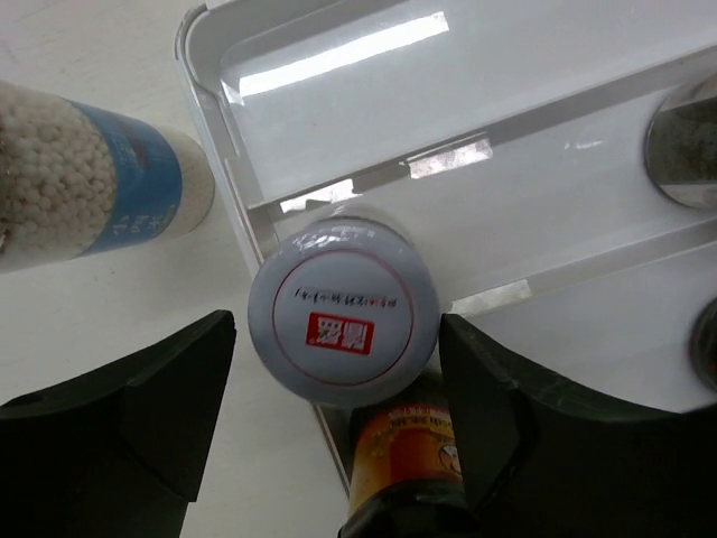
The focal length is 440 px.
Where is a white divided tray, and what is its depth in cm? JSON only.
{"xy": [482, 120], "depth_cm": 21.6}
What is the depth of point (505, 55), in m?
0.210
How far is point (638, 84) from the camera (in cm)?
20.8
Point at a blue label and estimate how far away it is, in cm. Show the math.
Pixel: (148, 170)
Edge pixels: (126, 117), (132, 243)
Span in the image = √((132 − 126)² + (243 − 117)²) = 126 px
Physical span ≈ 5.1 cm
Distance from the camera = focal length × physical span ÷ span in the image = 440 × 5.1 ÷ 126 = 17.8 cm
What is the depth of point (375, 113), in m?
0.219
